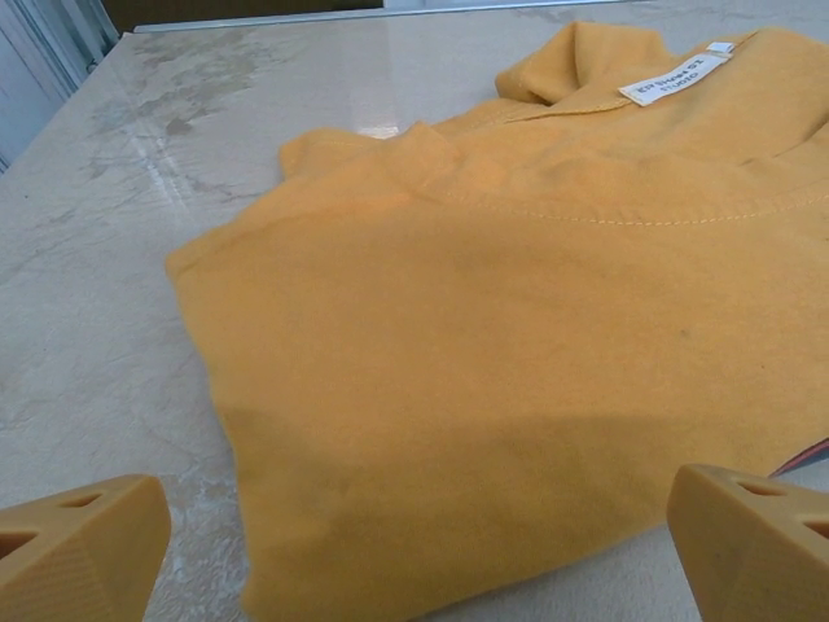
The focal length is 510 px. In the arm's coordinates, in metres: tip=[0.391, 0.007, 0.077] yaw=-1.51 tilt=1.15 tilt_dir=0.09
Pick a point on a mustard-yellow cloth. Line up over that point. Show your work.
Mustard-yellow cloth: at (473, 333)
Going straight down, the gripper lands at: (425, 550)
Offset right in the picture ≈ 0.015 m
Offset up in the picture ≈ 0.052 m
Picture right, in the arm's axes = (cos(yaw), sin(yaw)) = (cos(-1.51), sin(-1.51)) = (0.061, -0.998)
Picture up, in the arm's axes = (-sin(yaw), cos(yaw)) = (0.998, 0.061)
Move = offset right × picture right + offset up × picture up = 0.015 × (0.061, -0.998) + 0.052 × (0.998, 0.061) = (0.053, -0.012) m
Goal = tip + move = (0.391, 0.007) + (0.053, -0.012) = (0.444, -0.005) m
Distance to move = √(0.053² + (-0.012)²) = 0.054 m
Already lined up (within 0.02 m)? 0.054 ≥ 0.02, so no
